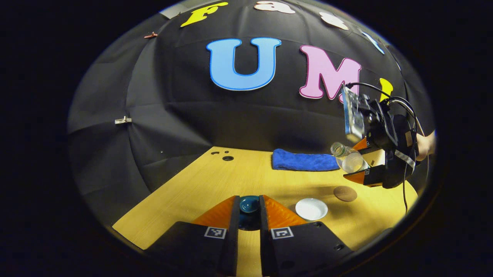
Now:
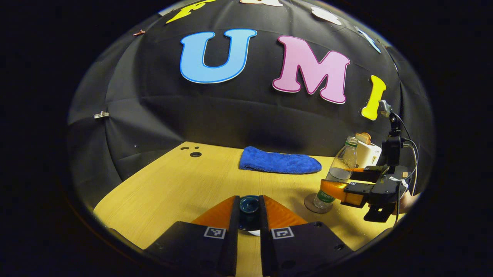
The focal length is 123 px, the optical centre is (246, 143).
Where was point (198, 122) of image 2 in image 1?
[228, 127]
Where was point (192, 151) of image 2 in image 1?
[223, 155]
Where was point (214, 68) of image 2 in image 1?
[246, 76]
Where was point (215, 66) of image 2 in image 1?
[247, 74]
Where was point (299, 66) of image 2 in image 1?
[320, 74]
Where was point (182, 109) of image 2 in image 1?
[213, 114]
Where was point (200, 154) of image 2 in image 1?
[232, 157]
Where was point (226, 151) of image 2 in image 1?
[256, 154]
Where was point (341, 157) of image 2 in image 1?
moved
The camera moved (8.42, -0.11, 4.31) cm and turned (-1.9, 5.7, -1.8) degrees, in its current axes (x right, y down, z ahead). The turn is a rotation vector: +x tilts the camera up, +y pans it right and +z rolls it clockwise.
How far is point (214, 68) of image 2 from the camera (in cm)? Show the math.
In image 1: (246, 76)
Lens distortion: too large to triangulate
Depth by eye ≈ 38.8 cm
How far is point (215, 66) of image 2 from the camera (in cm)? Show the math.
In image 1: (247, 74)
Lens distortion: too large to triangulate
Depth by eye ≈ 38.5 cm
